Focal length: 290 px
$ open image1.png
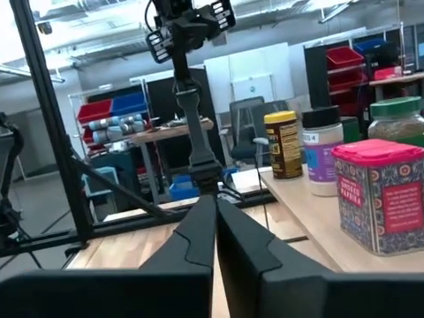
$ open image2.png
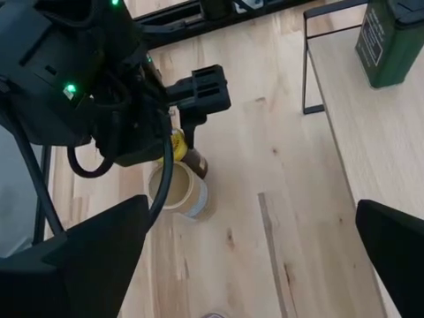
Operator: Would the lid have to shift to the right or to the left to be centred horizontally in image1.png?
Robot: left
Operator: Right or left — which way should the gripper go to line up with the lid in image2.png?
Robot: right
